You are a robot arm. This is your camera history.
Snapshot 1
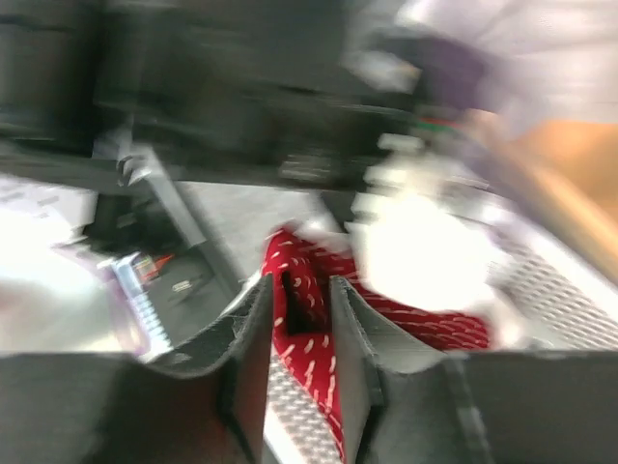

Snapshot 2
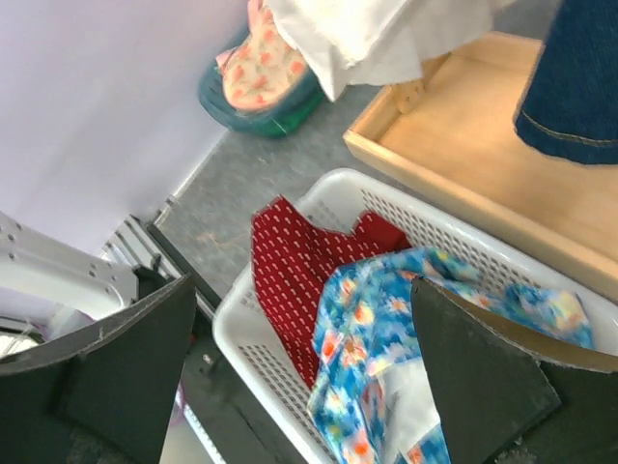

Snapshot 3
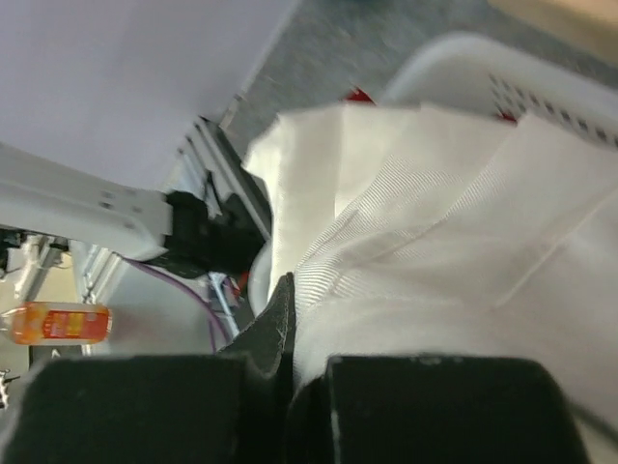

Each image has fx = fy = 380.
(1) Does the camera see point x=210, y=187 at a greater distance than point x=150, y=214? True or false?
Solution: true
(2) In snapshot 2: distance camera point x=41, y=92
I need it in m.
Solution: about 0.595 m
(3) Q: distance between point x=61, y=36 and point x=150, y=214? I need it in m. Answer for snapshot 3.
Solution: about 0.341 m
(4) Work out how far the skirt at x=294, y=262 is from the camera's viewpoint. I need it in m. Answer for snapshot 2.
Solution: about 0.425 m
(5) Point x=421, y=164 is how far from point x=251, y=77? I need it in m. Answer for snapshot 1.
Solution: about 0.102 m
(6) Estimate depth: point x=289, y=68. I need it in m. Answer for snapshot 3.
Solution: about 0.540 m
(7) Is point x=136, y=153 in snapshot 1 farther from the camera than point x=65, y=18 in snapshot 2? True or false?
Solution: false
